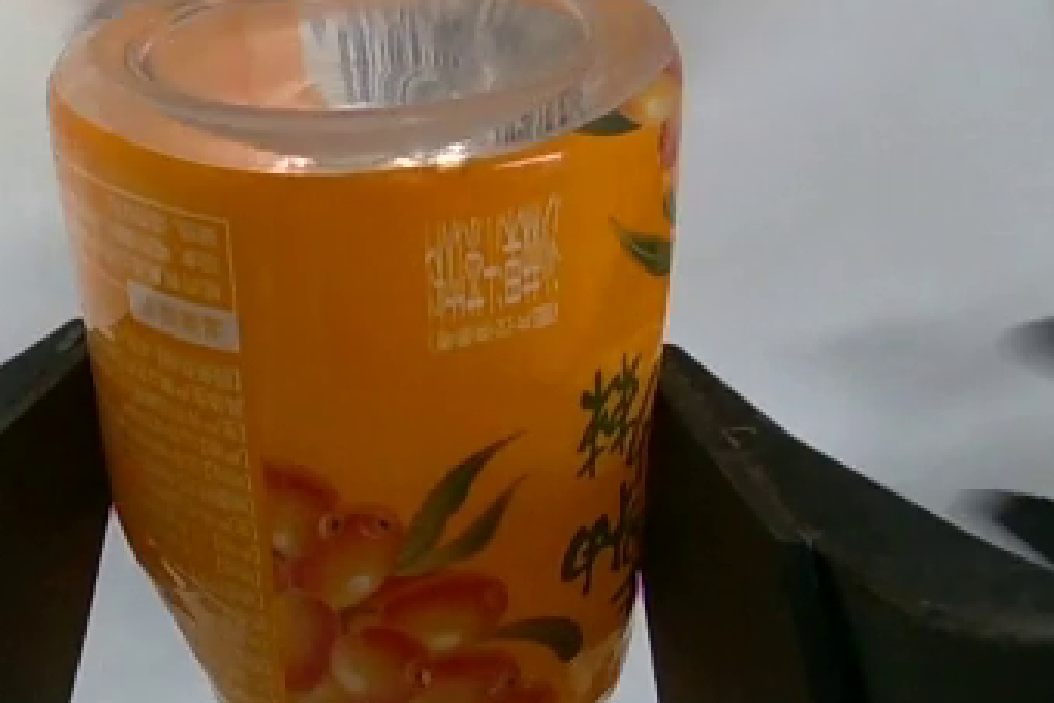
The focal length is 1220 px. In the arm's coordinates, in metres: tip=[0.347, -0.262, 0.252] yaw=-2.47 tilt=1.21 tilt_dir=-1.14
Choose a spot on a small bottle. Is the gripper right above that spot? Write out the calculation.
Small bottle: at (370, 209)
Going straight down, the gripper lands at: (372, 364)
Offset right in the image ≈ -0.029 m
Offset up in the image ≈ 0.004 m
Image right, in the arm's axes = (cos(yaw), sin(yaw)) = (cos(-2.47), sin(-2.47)) = (-0.783, -0.622)
Image up, in the arm's axes = (-sin(yaw), cos(yaw)) = (0.622, -0.783)
Move = offset right · image right + offset up · image up = -0.029 · (-0.783, -0.622) + 0.004 · (0.622, -0.783) = (0.025, 0.015) m
Target = tip + move = (0.347, -0.262) + (0.025, 0.015) = (0.372, -0.247) m
Distance to move = √(0.025² + 0.015²) = 0.029 m
Lined up (within 0.02 m)? 0.029 ≥ 0.02, so no
